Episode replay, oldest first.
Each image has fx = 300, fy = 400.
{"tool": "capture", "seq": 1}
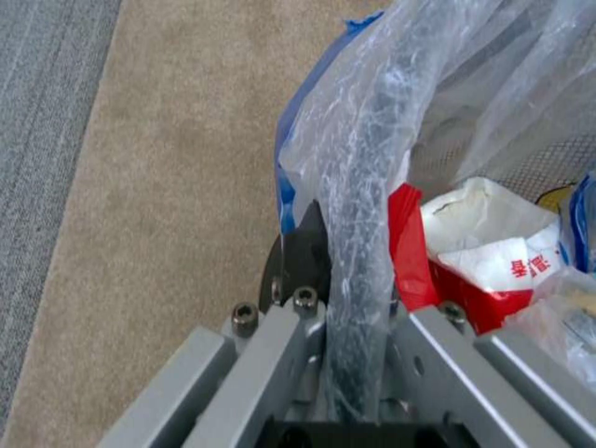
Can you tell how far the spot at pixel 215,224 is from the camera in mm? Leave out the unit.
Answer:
412
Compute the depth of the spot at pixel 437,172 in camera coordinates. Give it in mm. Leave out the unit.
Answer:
205
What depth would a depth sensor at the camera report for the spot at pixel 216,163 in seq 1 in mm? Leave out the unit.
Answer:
439
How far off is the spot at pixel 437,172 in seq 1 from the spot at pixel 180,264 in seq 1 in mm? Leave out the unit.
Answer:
321
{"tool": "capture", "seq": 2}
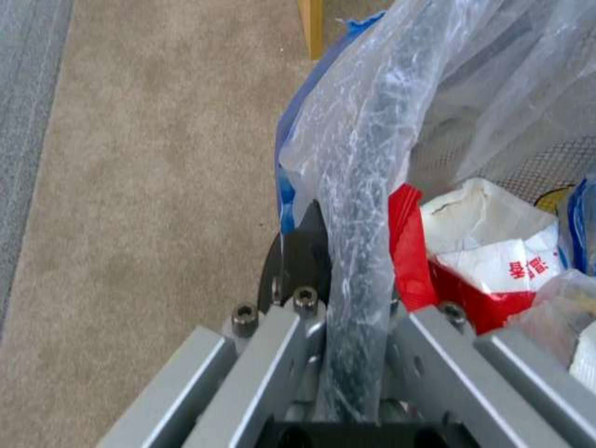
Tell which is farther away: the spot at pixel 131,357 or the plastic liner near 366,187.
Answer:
spot at pixel 131,357
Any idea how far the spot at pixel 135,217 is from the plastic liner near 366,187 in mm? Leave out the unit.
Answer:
511
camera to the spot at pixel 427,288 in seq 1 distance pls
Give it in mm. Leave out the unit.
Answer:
113
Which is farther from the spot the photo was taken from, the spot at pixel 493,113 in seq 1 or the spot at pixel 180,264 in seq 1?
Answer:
spot at pixel 180,264 in seq 1
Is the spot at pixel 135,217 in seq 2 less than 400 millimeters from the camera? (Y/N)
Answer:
N
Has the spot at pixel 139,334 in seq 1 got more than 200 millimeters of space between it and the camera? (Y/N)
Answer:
Y
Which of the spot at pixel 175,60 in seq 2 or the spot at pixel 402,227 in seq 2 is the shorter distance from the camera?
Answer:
spot at pixel 402,227 in seq 2
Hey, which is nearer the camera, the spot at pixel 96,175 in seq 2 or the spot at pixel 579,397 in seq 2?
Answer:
spot at pixel 579,397 in seq 2
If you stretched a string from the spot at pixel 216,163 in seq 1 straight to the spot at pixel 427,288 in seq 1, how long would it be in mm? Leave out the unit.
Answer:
376
